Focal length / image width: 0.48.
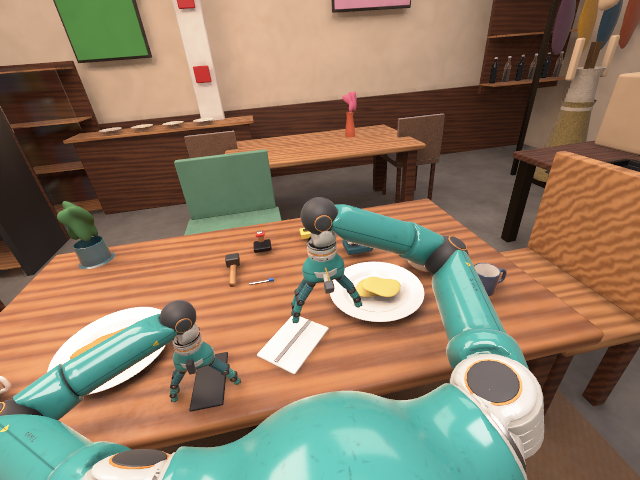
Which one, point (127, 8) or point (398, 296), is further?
point (127, 8)

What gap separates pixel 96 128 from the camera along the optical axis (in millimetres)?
3606

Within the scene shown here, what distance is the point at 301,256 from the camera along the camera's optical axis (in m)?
1.301

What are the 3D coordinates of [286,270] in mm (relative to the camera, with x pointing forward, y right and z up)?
(1223, -129, -117)

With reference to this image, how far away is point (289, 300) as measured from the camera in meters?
1.071

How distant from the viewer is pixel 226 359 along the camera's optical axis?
2.849ft

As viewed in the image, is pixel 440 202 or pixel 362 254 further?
pixel 440 202

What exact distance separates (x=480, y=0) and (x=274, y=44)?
103.45 inches

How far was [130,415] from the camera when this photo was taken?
2.478 ft

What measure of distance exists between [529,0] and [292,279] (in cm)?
449.6

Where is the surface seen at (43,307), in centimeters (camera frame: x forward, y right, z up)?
(113.2, -98.5, -24.0)

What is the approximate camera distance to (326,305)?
1.037 meters

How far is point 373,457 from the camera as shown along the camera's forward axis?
0.295m

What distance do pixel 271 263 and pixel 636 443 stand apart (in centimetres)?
162.6

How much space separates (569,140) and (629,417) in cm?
277.2

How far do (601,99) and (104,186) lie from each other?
5.807 m

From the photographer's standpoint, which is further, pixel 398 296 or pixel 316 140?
pixel 316 140

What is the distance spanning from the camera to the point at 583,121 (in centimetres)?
308.2

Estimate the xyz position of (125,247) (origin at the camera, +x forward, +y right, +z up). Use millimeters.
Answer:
(1472, -901, -35)

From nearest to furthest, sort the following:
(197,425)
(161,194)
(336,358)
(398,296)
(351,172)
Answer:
(197,425), (336,358), (398,296), (161,194), (351,172)

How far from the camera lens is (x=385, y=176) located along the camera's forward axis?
3.492 metres

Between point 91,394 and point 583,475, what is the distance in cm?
167.7

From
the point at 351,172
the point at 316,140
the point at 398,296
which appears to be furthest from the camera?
the point at 351,172
